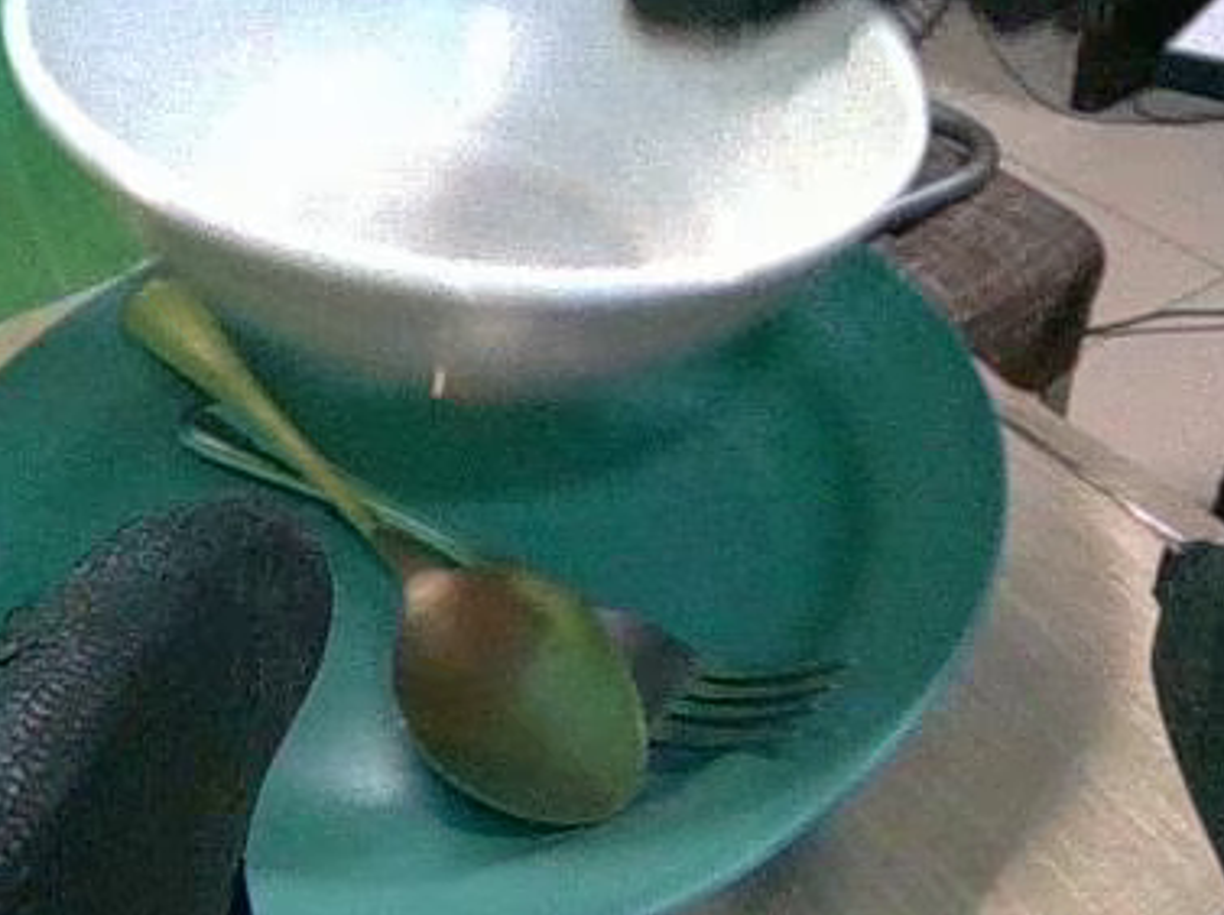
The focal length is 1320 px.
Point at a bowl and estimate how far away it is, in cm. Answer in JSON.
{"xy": [368, 92], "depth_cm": 30.9}
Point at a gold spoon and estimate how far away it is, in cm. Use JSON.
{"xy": [514, 679], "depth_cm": 23.8}
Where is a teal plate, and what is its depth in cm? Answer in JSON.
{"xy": [787, 491], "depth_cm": 27.9}
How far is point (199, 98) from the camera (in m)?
0.28
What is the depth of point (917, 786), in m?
0.23
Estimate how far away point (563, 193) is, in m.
0.31
